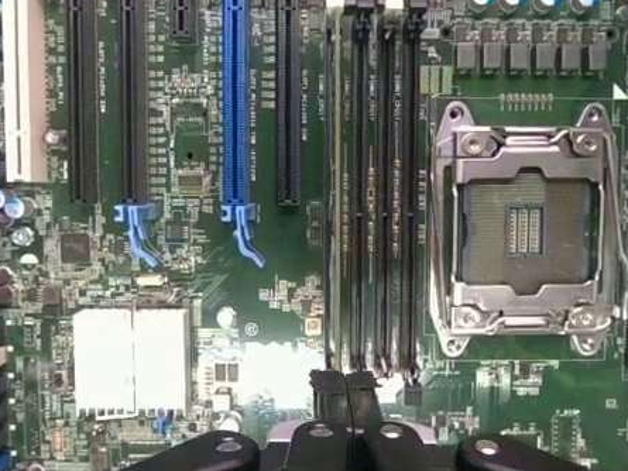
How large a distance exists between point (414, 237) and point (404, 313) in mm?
32

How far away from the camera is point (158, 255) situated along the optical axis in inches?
9.03

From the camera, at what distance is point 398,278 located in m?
0.227

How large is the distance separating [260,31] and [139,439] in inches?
6.94

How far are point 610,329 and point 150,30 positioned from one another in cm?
22.5

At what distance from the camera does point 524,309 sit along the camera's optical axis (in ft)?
0.742

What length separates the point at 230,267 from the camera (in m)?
0.229

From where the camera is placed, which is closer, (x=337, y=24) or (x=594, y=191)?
(x=337, y=24)

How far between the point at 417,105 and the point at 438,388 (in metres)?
0.117

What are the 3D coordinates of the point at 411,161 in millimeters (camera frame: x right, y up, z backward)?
(39, 30, -223)

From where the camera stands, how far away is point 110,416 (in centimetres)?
22.8

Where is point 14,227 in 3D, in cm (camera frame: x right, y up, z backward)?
(-12.3, 0.3, -22.9)

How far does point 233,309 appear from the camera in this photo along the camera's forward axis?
23.1 cm

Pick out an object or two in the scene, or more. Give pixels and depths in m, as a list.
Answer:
- ram [335, 184]: 0.225 m
- CPU socket [522, 227]: 0.224 m
- blue connector [239, 88]: 0.217 m

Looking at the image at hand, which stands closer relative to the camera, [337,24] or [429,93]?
[337,24]

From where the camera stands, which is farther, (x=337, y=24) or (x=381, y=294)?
(x=381, y=294)

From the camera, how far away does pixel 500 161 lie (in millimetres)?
216

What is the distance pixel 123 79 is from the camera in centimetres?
21.7
